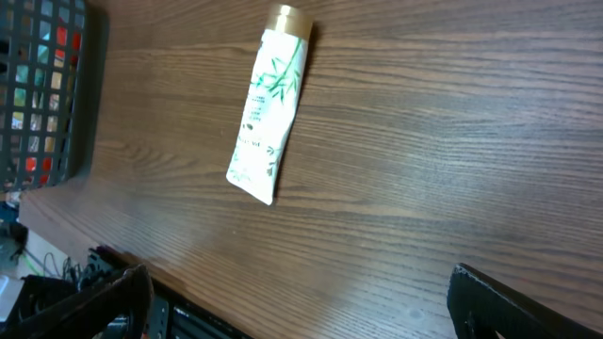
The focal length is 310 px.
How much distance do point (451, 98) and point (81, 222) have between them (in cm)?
69.3

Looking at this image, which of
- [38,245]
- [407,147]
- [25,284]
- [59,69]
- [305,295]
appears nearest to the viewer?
[407,147]

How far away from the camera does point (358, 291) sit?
0.314 metres

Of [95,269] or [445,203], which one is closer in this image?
[445,203]

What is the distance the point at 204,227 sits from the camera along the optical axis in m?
0.429

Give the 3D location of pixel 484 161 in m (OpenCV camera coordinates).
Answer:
(0.158, -0.005, 0.257)

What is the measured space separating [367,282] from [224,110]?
0.908 ft

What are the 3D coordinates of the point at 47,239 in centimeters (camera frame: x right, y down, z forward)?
(-58.0, 16.6, 69.8)

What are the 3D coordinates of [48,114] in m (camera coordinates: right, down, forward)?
(-0.420, -0.090, 0.507)

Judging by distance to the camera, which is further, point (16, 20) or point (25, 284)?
point (16, 20)

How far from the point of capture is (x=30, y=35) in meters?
0.465

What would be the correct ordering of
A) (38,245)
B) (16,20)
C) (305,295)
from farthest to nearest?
1. (38,245)
2. (16,20)
3. (305,295)

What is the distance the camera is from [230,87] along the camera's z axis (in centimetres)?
40.6

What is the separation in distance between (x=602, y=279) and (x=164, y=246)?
50.3 cm

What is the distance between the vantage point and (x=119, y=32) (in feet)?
1.790

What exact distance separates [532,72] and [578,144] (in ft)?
0.212

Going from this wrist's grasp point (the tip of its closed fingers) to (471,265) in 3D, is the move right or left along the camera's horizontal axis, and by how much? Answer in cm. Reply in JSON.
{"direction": "right", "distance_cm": 15.0}

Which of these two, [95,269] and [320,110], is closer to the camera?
[320,110]

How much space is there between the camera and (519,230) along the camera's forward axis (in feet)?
0.801

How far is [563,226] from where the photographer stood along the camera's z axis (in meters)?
0.230

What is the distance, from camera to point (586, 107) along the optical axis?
0.735 ft

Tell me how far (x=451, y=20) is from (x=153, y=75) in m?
0.434

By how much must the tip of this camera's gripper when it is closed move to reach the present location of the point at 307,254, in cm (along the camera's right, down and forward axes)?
(1.0, 6.3, 25.0)

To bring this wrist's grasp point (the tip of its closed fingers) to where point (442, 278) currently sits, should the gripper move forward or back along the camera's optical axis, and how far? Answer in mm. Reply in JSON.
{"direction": "forward", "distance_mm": 179}

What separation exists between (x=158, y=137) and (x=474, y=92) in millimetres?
436

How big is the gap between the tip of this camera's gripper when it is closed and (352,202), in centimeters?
23.0

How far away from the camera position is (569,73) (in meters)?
0.229
